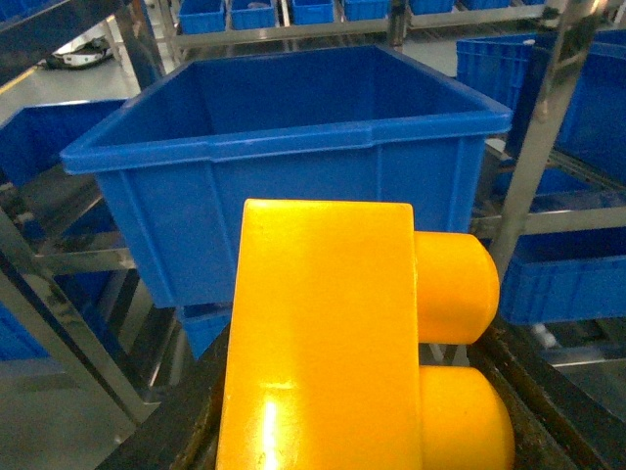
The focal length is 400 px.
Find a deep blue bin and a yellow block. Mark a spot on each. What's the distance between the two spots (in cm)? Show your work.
Deep blue bin: at (292, 167), depth ≈ 30.1 cm
Yellow block: at (323, 332), depth ≈ 7.0 cm
Difference in the image plane ≈ 7.7 cm
Depth difference = 30.1 − 7.0 = 23.1 cm
Total distance = √(difference in the image plane² + depth difference²) = √(7.7² + 23.1²) = 24.3 cm
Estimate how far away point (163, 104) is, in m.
0.53
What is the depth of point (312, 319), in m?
0.07
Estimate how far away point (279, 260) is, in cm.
7.5
